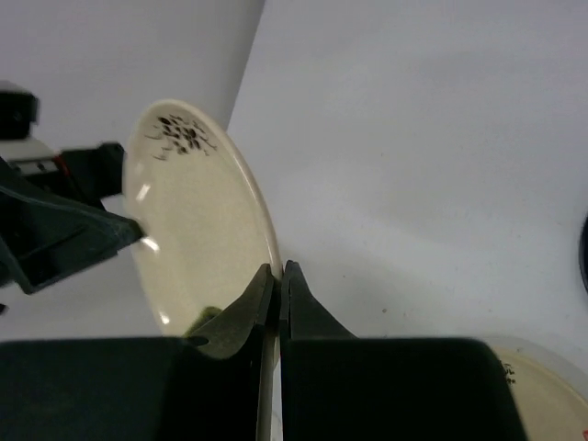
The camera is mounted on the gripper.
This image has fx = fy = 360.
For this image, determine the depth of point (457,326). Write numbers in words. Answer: Thirty-one centimetres.
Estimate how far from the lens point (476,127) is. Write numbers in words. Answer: Thirty-two centimetres.
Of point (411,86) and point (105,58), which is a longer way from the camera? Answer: Point (105,58).
